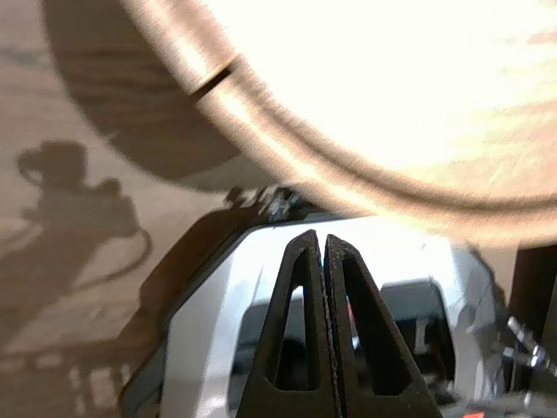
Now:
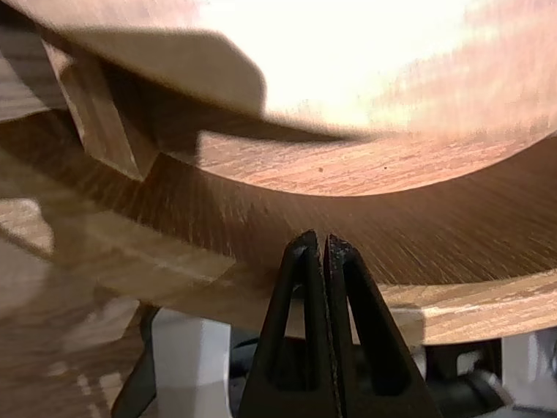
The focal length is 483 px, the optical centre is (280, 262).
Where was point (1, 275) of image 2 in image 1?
[14, 267]
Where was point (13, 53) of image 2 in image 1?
[71, 74]
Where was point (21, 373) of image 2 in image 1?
[16, 362]
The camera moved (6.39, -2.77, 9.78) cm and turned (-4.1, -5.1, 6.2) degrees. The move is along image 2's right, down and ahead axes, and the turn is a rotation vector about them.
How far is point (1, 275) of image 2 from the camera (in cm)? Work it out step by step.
In image 1: (14, 267)
Lens distortion: small
Corrected for the turn = (14, 267) rotated by (4.1, 5.1, -6.2) degrees = (68, 258)
Disparity in x = 68 − 1 = 67 px
Pixels from centre = 68 − 280 = -212 px
Depth = (focal length × move right − pixels from centre × move ahead) / disparity = (483 × 6.39 − (-212) × 9.78) / 67 = (3086.37 − (-2073.36)) / 67 = 5159.73 / 67 = 77.0 cm
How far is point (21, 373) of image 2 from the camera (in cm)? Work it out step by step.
In image 1: (16, 362)
Lens distortion: small
Corrected for the turn = (16, 362) rotated by (4.1, 5.1, -6.2) degrees = (82, 347)
Disparity in x = 82 − 21 = 61 px
Pixels from centre = 82 − 280 = -198 px
Depth = (focal length × move right − pixels from centre × move ahead) / disparity = (483 × 6.39 − (-198) × 9.78) / 61 = (3086.37 − (-1936.44)) / 61 = 5022.81 / 61 = 82.3 cm
